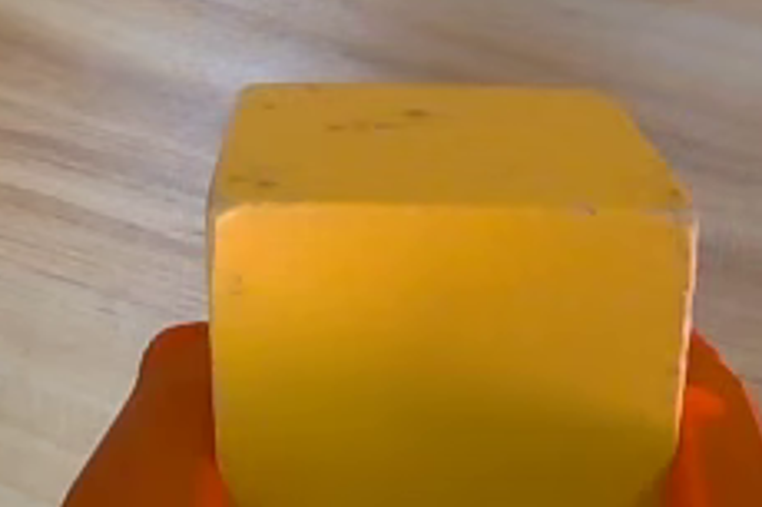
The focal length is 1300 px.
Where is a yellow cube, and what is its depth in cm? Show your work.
Position in the image: (452, 266)
Edge pixels: (213, 347), (684, 347)
Apparent size = 684 - 213 = 471 px
Physical size ≈ 4.1 cm
Depth = focal length × physical size / apparent size = 1300 × 4.1 / 471 = 11.3 cm
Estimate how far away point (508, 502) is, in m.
0.119
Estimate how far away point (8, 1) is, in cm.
24.1
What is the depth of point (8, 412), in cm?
26.8
